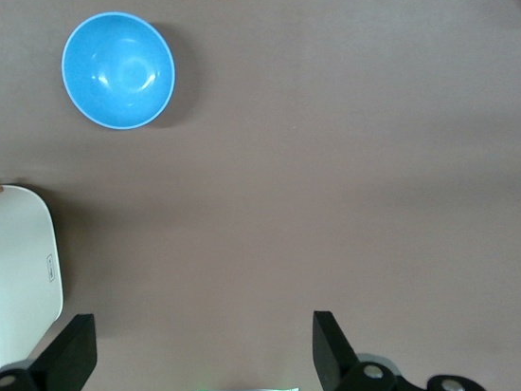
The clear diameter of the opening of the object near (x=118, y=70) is 127 millimetres.
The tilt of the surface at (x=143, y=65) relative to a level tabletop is 4°.
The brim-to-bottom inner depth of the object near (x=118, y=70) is 51 millimetres.
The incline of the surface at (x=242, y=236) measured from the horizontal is 0°.
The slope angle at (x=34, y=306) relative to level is 88°.
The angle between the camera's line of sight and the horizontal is 70°.
